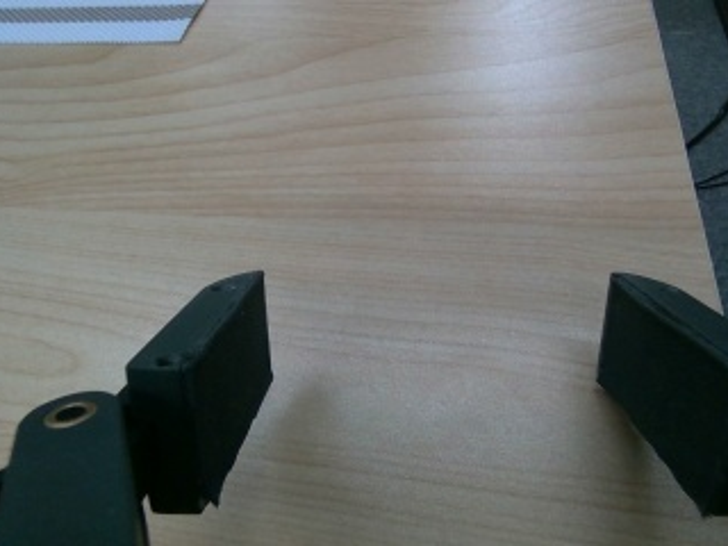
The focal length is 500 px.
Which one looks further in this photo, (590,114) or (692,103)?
(692,103)

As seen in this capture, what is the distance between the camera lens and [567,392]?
102 millimetres

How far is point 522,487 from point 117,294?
0.365 ft

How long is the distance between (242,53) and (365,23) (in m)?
0.048

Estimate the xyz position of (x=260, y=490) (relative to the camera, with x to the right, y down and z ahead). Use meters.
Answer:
(-0.021, 0.045, 0.103)

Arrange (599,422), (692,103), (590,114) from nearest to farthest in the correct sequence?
(599,422) → (590,114) → (692,103)

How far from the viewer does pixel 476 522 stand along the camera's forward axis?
0.093 meters

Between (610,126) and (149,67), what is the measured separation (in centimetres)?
16.6

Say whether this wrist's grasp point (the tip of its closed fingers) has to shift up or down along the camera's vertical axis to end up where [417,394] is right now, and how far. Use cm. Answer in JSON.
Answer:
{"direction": "down", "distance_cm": 2.0}

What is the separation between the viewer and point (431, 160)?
0.144 m

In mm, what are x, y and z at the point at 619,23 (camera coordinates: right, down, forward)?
(88, -86, 165)

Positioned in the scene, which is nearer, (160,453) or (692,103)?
(160,453)

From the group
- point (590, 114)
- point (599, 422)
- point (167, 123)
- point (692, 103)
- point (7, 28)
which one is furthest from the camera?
point (692, 103)

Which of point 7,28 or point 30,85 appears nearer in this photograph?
point 30,85

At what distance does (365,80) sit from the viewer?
0.551 feet

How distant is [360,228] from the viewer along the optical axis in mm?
135

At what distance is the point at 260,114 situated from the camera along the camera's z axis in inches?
6.57

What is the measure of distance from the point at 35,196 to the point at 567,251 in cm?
16.1

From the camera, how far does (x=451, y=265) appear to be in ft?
0.407

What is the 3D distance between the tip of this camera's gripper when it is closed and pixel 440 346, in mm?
11

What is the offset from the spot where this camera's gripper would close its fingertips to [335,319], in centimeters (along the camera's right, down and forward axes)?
(-2.3, 0.5, 0.9)

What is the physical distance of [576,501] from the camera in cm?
9.1

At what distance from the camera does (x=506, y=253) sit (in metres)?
0.123

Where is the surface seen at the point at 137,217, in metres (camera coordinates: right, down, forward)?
(-0.067, -0.017, 0.150)

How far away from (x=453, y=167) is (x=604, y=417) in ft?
0.254

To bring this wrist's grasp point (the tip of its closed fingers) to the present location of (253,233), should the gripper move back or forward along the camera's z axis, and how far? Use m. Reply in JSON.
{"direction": "forward", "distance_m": 0.028}

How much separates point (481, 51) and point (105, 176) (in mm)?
131
